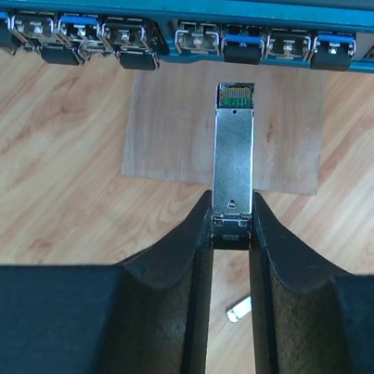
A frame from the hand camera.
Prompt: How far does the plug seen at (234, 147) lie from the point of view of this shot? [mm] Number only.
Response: 130

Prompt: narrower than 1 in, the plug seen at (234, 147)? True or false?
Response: True.

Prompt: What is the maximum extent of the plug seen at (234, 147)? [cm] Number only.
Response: 5.9

